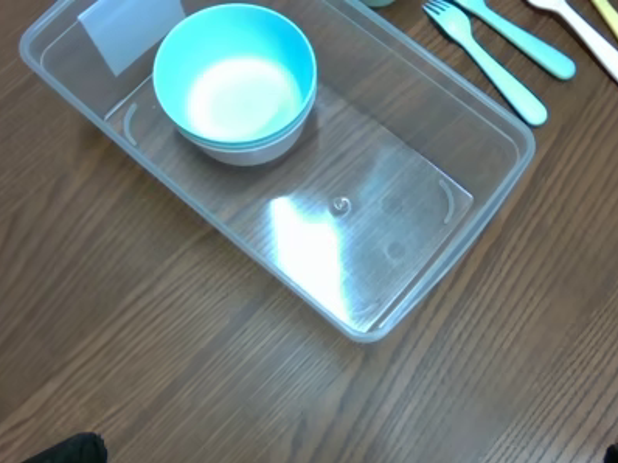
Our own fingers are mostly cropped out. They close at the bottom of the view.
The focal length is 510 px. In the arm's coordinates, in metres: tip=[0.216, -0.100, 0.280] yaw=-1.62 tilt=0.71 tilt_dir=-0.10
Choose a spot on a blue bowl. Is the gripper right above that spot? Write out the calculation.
Blue bowl: pixel (236, 67)
Going straight down, the gripper lands at: (334, 423)
Offset right in the image ≈ -0.088 m
Offset up in the image ≈ 0.288 m
Image right, in the arm's axes = (cos(yaw), sin(yaw)) = (cos(-1.62), sin(-1.62)) = (-0.049, -0.999)
Image up, in the arm's axes = (-sin(yaw), cos(yaw)) = (0.999, -0.049)
Move = offset right × image right + offset up × image up = -0.088 × (-0.049, -0.999) + 0.288 × (0.999, -0.049) = (0.292, 0.074) m
New position = tip + move = (0.216, -0.100) + (0.292, 0.074) = (0.508, -0.026) m
Distance to move = √(0.292² + 0.074²) = 0.301 m
Lined up (within 0.02 m)? 0.301 ≥ 0.02, so no
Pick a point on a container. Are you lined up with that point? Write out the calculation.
Container: pixel (361, 215)
Going straight down, the gripper lands at: (334, 423)
Offset right in the image ≈ 0.019 m
Offset up in the image ≈ 0.166 m
Image right, in the arm's axes = (cos(yaw), sin(yaw)) = (cos(-1.62), sin(-1.62)) = (-0.049, -0.999)
Image up, in the arm's axes = (-sin(yaw), cos(yaw)) = (0.999, -0.049)
Move = offset right × image right + offset up × image up = 0.019 × (-0.049, -0.999) + 0.166 × (0.999, -0.049) = (0.165, -0.027) m
New position = tip + move = (0.216, -0.100) + (0.165, -0.027) = (0.381, -0.127) m
Distance to move = √(0.165² + (-0.027)²) = 0.167 m
Lined up (within 0.02 m)? 0.167 ≥ 0.02, so no
